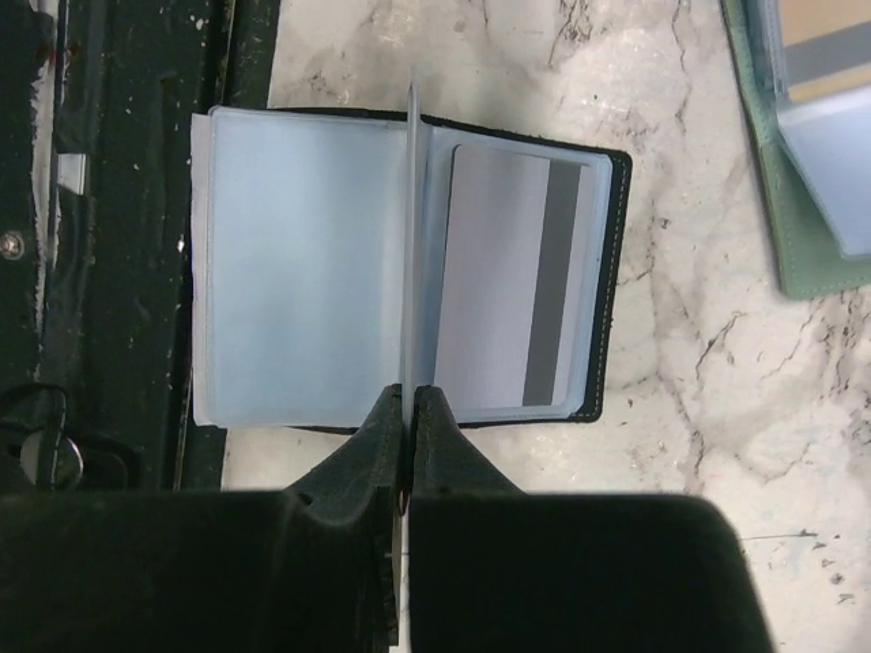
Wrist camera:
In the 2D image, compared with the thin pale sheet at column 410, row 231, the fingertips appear lower.
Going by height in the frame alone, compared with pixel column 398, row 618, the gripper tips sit higher.
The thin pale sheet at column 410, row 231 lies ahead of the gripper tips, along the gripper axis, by 5 cm.
